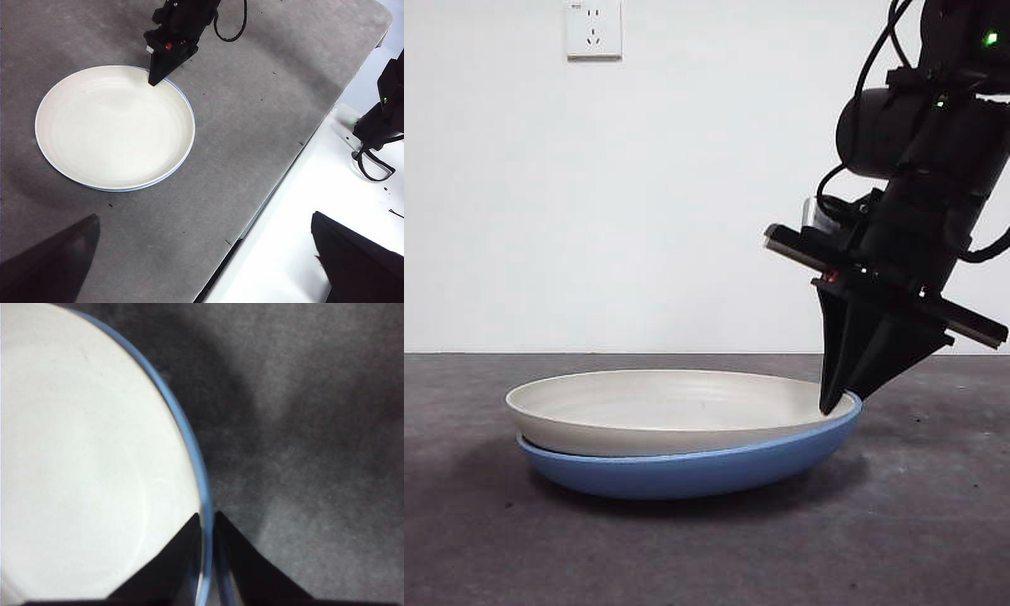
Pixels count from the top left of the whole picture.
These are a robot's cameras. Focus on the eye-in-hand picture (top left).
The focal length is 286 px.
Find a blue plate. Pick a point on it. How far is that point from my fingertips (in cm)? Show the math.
Where the fingertips would meet: pixel (208, 221), depth ≈ 12.3 cm
Blue plate: pixel (135, 187), depth ≈ 36.9 cm
Forward = object depth - fingertip depth = 36.9 - 12.3 = 24.6 cm
Right of the fingertips ≈ -9.2 cm
Down from the fingertips ≈ 1.7 cm
Total distance = √(forward² + right² + down²) = √(24.6² + (-9.2)² + 1.7²) = 26.3 cm
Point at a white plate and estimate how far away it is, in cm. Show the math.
Location: (113, 135)
Edge pixels: (34, 128), (194, 128)
Size in pixels = 194 - 34 = 160 px
Real size ≈ 21.3 cm
Depth = focal length × real size / size in pixels = 286 × 21.3 / 160 = 38.1 cm
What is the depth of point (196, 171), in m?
0.42
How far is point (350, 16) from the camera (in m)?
0.74
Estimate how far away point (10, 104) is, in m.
0.40
